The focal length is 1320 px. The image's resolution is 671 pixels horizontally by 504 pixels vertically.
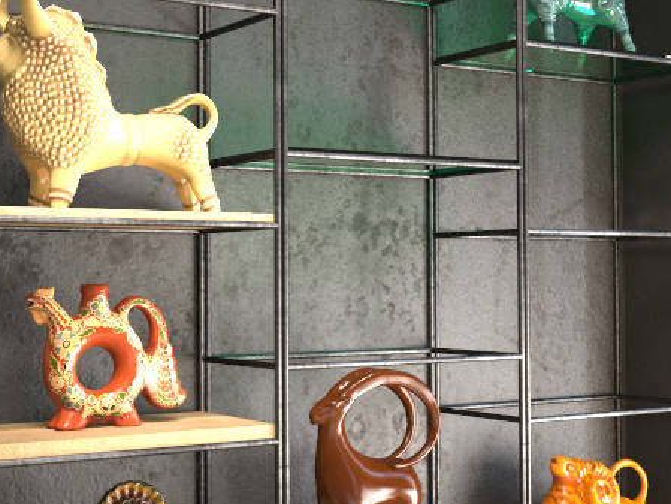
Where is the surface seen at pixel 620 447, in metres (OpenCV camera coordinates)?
(0.61, 0.42, 2.82)

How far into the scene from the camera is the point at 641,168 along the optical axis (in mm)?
2812

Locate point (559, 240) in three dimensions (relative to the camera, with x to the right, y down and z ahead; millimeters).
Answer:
(466, -25, 2744)

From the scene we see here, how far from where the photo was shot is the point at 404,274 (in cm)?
253

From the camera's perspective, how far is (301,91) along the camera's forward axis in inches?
95.1

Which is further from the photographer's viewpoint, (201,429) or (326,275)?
(326,275)

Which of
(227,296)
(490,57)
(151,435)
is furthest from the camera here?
(490,57)

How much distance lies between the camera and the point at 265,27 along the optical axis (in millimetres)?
2377

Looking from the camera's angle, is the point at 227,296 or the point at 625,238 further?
the point at 625,238

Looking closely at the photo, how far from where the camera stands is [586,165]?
9.19 feet

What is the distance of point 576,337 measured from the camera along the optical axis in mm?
2773

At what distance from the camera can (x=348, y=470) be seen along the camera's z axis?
2.23 m

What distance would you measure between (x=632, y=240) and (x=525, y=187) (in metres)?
0.54

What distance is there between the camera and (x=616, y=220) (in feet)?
9.29

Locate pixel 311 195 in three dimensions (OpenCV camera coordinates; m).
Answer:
(-0.04, -0.10, 2.42)

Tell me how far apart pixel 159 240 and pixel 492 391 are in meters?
0.79

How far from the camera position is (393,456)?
2331 mm

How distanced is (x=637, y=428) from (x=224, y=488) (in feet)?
3.21

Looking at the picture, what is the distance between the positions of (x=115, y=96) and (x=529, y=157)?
0.92 meters

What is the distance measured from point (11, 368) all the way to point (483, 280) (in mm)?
978

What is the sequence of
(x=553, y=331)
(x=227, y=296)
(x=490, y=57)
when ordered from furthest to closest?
1. (x=553, y=331)
2. (x=490, y=57)
3. (x=227, y=296)

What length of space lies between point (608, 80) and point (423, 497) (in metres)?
0.98

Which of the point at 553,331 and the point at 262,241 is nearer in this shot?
the point at 262,241
